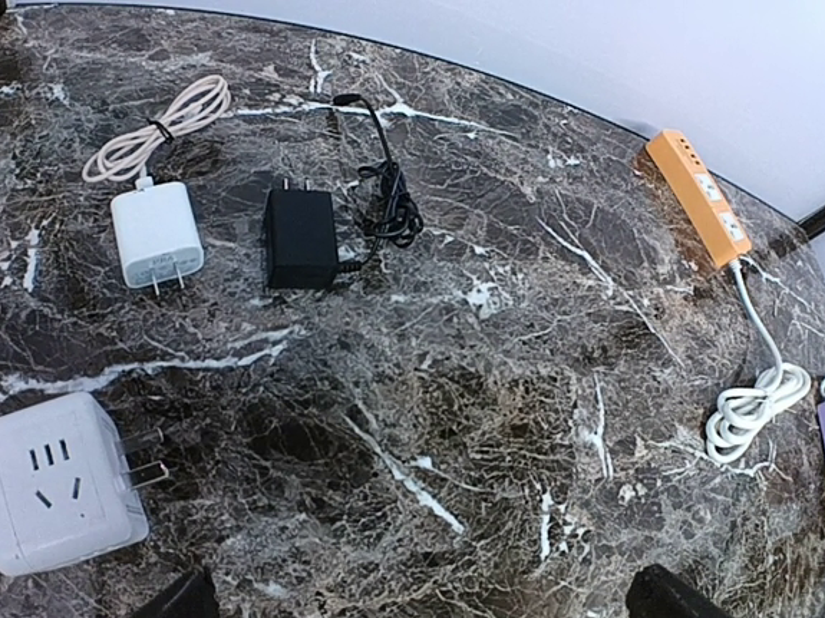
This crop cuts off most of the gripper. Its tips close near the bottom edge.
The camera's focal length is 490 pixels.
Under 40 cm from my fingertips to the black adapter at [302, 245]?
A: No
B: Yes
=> B
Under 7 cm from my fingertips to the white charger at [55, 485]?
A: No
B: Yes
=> A
